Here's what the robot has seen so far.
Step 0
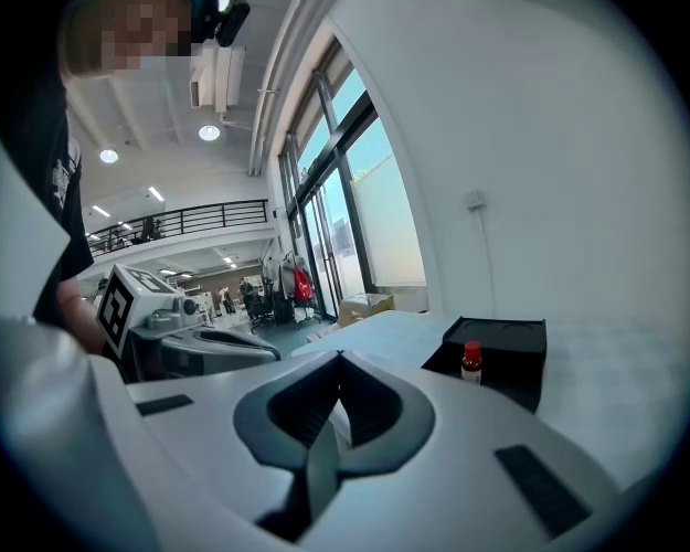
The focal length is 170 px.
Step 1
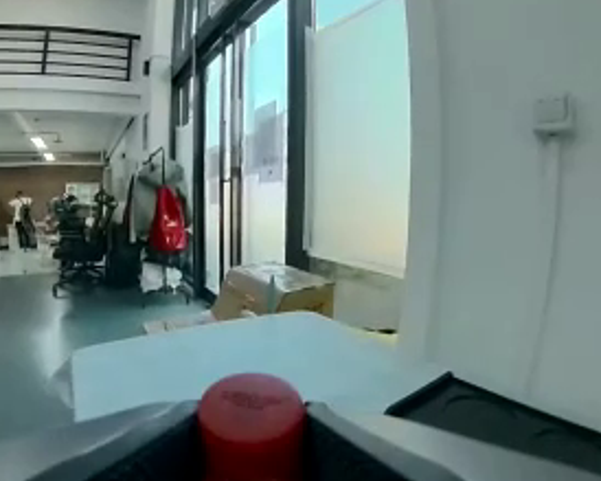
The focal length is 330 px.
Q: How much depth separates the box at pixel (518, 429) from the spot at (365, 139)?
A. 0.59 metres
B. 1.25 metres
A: B
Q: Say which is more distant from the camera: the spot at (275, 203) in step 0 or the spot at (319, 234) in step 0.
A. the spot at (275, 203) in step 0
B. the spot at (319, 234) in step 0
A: A
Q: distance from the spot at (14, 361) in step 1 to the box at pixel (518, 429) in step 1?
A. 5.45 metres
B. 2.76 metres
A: B
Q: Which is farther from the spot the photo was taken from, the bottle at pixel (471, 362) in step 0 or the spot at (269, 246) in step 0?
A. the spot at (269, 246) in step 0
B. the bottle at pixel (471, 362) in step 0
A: A
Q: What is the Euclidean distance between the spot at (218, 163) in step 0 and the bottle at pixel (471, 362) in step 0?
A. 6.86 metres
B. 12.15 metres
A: A
